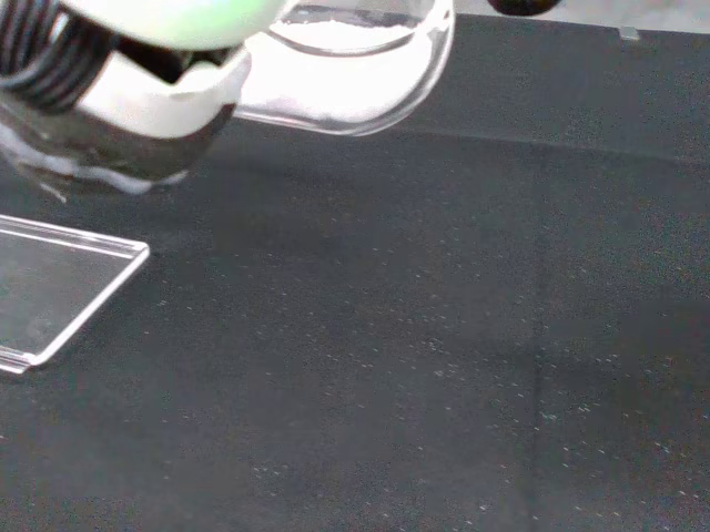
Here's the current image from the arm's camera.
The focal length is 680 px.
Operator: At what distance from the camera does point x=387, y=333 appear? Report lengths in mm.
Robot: Looks like 322 mm.
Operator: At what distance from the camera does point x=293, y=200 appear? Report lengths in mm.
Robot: Looks like 418 mm.
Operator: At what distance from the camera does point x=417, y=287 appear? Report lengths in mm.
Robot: Looks like 351 mm.
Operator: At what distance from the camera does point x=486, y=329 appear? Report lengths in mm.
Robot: Looks like 326 mm.
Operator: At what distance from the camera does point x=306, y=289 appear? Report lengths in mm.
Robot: Looks like 347 mm.
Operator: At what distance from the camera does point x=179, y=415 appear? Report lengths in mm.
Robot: Looks like 280 mm.
